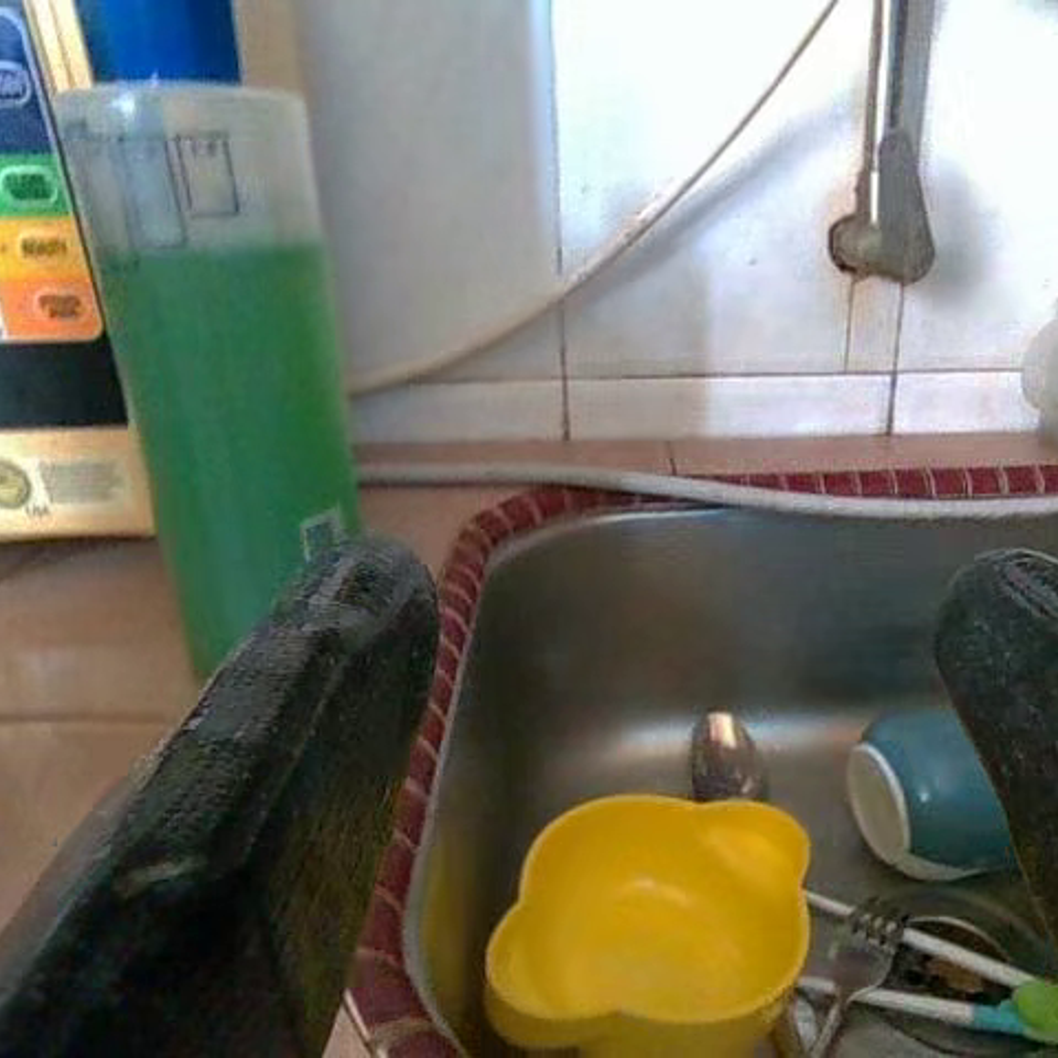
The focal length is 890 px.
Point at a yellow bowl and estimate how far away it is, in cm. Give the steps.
Position in the image: (653, 924)
Opposite edges: (497, 925), (810, 925)
Span in the image = 810 − 497 = 313 px
Actual span ≈ 11.0 cm
Distance from the camera = focal length × actual span / span in the image = 890 × 11.0 / 313 = 31.3 cm
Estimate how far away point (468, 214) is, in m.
0.460
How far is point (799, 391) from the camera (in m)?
0.507
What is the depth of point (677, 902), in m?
0.345
